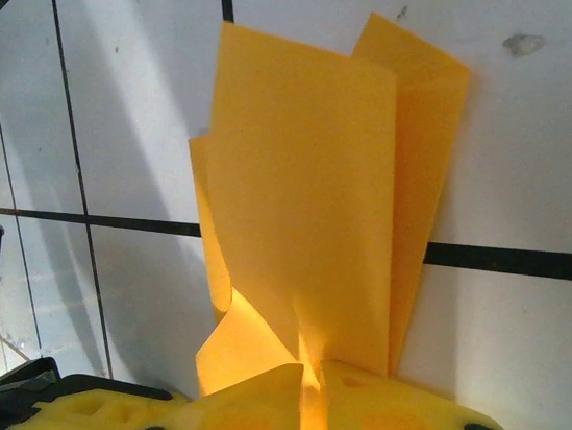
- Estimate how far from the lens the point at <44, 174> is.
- 0.198 metres
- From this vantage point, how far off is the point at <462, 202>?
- 0.066 metres
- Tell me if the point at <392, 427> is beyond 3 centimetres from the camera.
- Yes
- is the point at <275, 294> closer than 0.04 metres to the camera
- No
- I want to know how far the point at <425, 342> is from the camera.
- 0.074 metres
